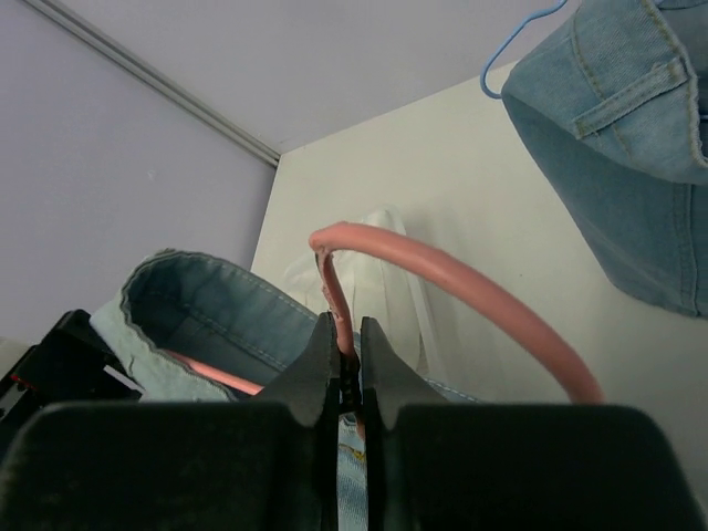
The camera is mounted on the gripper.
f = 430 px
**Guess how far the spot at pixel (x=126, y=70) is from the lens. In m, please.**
I'd say 0.869 metres.

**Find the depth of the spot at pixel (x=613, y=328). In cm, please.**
49.8 centimetres from the camera.

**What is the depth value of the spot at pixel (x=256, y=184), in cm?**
Around 110.6 centimetres.

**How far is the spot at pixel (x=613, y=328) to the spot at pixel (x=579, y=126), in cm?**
I'd say 35.9 centimetres.

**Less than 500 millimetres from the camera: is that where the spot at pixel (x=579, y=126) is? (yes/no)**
Yes

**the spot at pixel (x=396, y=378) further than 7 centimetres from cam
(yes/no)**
Yes

